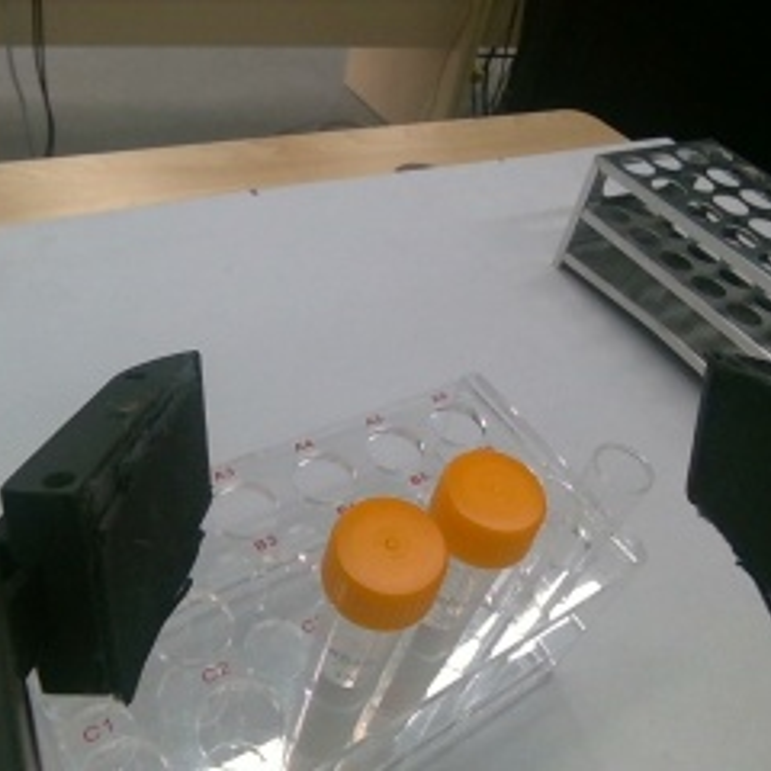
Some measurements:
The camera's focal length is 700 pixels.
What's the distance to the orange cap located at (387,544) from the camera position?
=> 4.7 inches
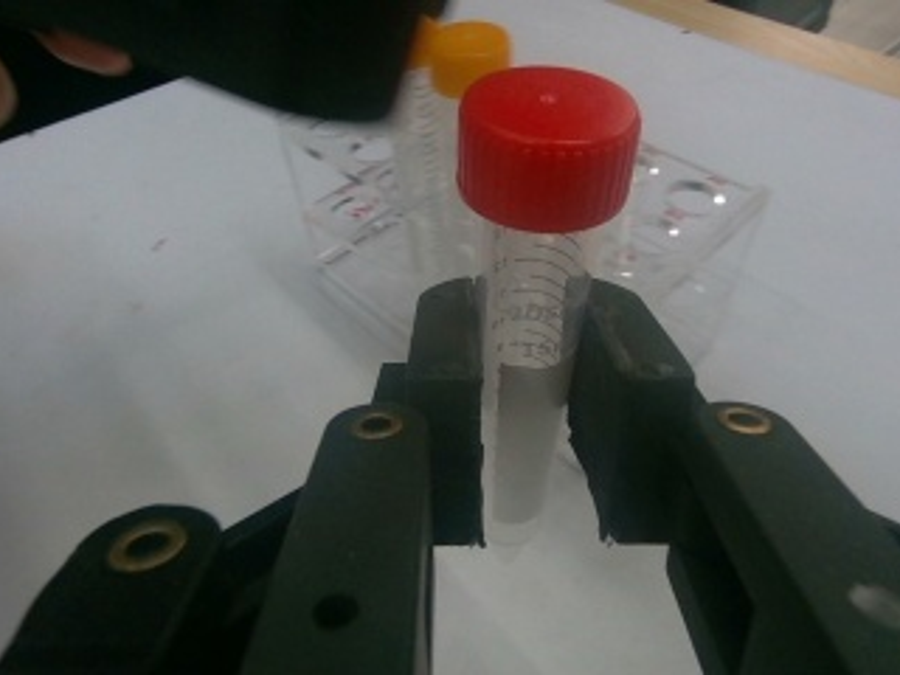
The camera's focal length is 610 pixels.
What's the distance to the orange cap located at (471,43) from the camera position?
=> 5.7 inches
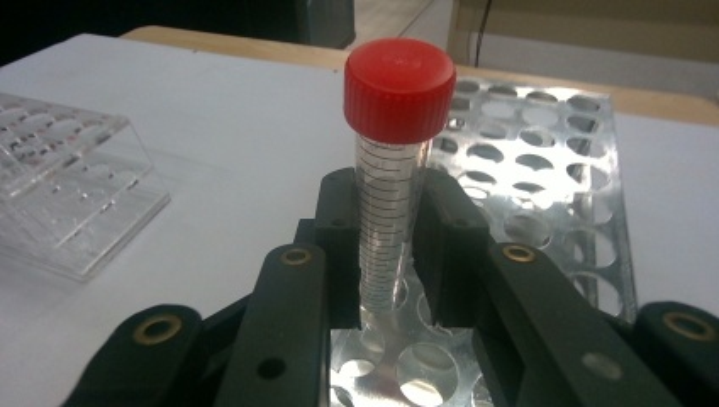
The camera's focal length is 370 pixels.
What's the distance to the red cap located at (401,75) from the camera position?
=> 2.4 inches
